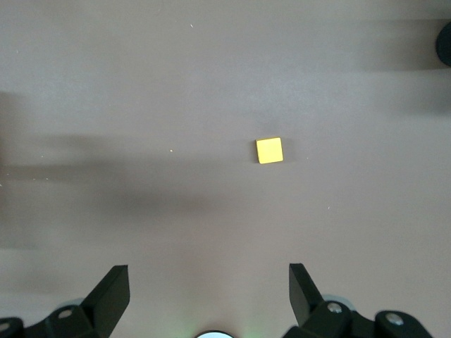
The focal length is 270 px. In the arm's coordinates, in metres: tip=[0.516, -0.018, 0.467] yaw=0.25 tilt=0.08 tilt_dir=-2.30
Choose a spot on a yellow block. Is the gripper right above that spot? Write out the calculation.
Yellow block: at (270, 153)
Where the gripper would land: (234, 162)
Gap right in the image ≈ 0.076 m
Gap up in the image ≈ 0.027 m
Image right, in the arm's axes = (cos(yaw), sin(yaw)) = (cos(0.25), sin(0.25)) = (0.969, 0.247)
Image up, in the arm's axes = (-sin(yaw), cos(yaw)) = (-0.247, 0.969)
Move = gap right · image right + gap up · image up = 0.076 · (0.969, 0.247) + 0.027 · (-0.247, 0.969) = (0.067, 0.045) m
New position = tip + move = (0.516, -0.018) + (0.067, 0.045) = (0.583, 0.027) m
Distance to move = √(0.067² + 0.045²) = 0.081 m
Lined up (within 0.02 m)? 0.081 ≥ 0.02, so no
